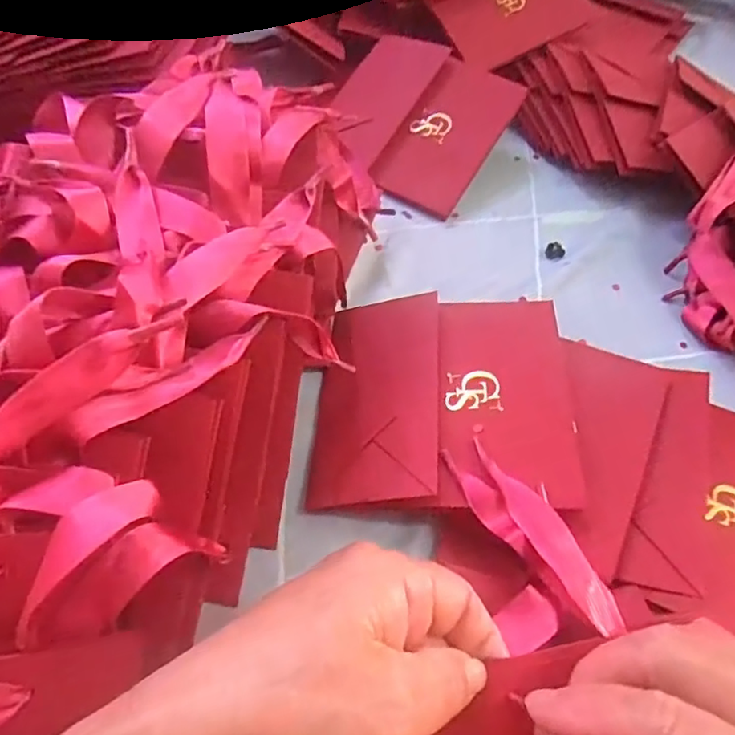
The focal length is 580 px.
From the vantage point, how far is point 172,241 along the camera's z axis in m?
0.278

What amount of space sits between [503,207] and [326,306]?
193 mm

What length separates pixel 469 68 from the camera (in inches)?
19.50

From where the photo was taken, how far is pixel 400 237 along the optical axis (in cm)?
43.5

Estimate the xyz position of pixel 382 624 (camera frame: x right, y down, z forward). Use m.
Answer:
(0.005, 0.078, 0.177)

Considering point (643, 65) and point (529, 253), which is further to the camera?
point (643, 65)

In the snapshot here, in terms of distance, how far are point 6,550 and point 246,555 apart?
0.352ft

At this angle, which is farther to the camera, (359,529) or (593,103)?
(593,103)

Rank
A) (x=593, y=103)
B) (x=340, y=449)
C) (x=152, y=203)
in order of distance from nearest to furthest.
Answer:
(x=152, y=203) < (x=340, y=449) < (x=593, y=103)

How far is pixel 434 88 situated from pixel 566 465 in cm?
34.4

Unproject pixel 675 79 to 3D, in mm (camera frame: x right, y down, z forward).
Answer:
(271, -254, 512)

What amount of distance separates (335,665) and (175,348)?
0.150 meters

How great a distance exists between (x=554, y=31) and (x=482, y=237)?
0.237 m

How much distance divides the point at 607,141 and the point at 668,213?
0.078m

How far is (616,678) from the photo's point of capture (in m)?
0.188

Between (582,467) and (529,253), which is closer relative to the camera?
(582,467)

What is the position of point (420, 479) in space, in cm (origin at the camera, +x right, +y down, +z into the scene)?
(2.6, 5.5, 28.6)

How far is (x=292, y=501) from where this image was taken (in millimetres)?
308

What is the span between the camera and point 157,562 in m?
0.213

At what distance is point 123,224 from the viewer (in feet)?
0.902

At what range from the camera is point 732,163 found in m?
0.442

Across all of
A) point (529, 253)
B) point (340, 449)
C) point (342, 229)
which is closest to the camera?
point (340, 449)

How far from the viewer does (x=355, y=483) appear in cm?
29.7
